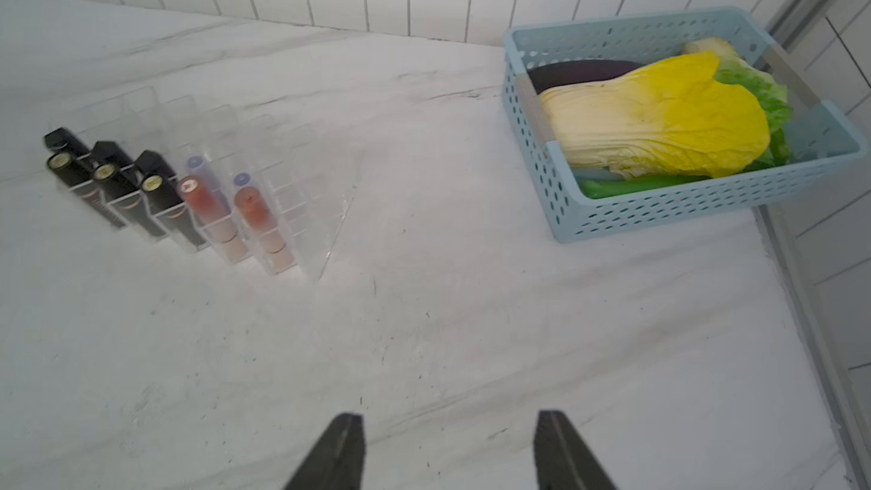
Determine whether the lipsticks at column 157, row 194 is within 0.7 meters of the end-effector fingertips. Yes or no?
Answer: Yes.
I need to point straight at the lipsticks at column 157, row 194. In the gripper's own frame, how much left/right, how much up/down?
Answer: Left: 0.227 meters, down: 0.044 meters.
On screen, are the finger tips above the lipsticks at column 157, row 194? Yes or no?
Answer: No.
